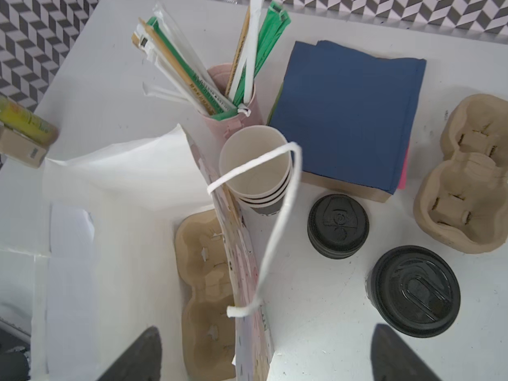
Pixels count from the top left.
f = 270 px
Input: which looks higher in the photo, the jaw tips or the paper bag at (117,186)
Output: The paper bag at (117,186)
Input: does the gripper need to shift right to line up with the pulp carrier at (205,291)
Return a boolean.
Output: False
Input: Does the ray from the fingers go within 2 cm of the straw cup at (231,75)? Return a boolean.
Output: False
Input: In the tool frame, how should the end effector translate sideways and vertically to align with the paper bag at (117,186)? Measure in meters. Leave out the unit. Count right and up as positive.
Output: [-0.131, -0.039]
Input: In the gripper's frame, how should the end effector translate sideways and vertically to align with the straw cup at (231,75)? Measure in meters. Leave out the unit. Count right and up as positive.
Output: [-0.023, 0.038]
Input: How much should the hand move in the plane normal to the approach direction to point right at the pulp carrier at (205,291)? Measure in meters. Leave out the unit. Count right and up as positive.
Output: [-0.059, -0.222]
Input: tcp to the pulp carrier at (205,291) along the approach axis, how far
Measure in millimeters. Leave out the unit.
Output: 226
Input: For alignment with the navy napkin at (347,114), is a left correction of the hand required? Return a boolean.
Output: False
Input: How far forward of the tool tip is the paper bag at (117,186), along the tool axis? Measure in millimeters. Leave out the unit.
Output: 179
